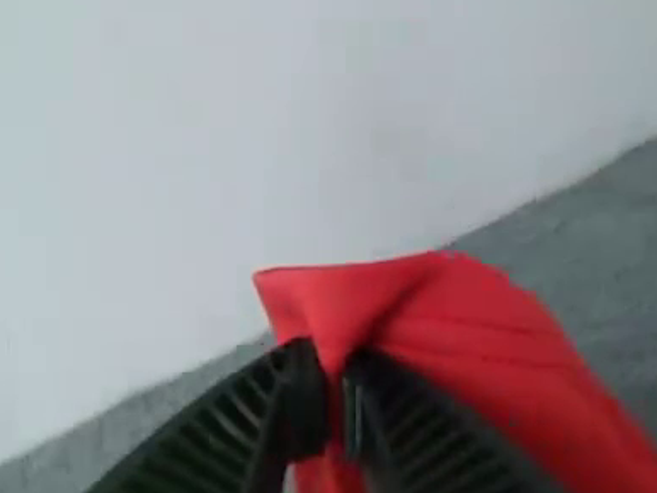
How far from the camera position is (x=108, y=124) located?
1.558 feet

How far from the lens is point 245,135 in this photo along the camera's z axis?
0.50 m

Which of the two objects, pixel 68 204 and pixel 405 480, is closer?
pixel 405 480

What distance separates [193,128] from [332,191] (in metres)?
0.11

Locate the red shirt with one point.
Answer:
(509, 357)

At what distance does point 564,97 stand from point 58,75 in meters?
0.34

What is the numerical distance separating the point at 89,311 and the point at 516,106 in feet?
1.11

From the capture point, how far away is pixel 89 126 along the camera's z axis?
0.47 meters

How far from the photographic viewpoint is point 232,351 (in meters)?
0.60

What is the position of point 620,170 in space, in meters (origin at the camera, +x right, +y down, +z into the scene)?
(0.197, -0.051, 0.509)

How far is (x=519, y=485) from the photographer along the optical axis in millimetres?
95

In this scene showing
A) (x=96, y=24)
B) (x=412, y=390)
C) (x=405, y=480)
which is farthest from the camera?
(x=96, y=24)

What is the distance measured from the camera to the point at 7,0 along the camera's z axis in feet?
1.37

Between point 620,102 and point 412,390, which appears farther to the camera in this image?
point 620,102

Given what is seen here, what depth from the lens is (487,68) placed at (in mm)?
518

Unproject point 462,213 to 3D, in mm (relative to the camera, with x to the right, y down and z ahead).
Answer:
(103, -26, 588)

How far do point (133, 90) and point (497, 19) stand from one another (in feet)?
0.77

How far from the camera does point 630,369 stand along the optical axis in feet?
1.36
